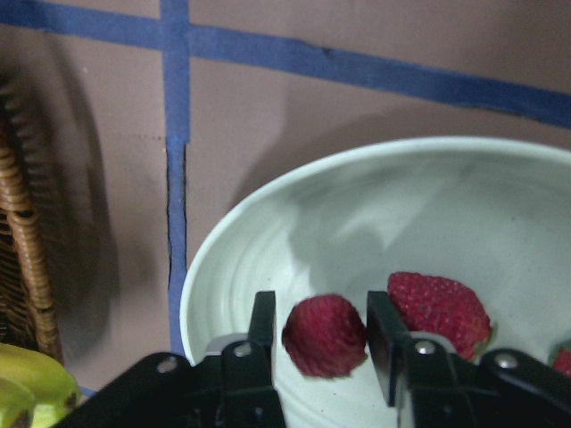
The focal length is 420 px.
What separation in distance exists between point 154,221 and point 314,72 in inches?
3.76

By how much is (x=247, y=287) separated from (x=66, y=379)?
8.1 cm

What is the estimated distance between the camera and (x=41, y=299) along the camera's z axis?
16.6cm

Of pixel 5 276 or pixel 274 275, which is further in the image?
pixel 5 276

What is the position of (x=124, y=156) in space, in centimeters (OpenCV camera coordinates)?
(-6.7, -2.2, 16.6)

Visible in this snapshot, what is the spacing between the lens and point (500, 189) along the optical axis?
0.126 m

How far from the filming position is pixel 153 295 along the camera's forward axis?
20.7 cm

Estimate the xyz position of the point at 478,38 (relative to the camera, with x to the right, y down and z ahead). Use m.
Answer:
(0.052, -0.049, 0.116)

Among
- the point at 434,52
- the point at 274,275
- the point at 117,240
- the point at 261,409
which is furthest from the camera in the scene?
the point at 117,240

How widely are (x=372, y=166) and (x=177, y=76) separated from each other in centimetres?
7.4

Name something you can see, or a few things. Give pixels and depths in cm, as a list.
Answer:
- small red strawberry [324, 334]: 13.8 cm

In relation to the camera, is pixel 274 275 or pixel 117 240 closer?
pixel 274 275

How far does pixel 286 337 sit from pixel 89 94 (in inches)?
4.52

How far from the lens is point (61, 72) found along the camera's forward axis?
0.501 ft

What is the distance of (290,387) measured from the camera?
8.12 inches

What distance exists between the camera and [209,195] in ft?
0.543

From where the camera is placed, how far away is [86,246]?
0.655 ft

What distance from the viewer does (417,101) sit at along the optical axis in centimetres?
12.8
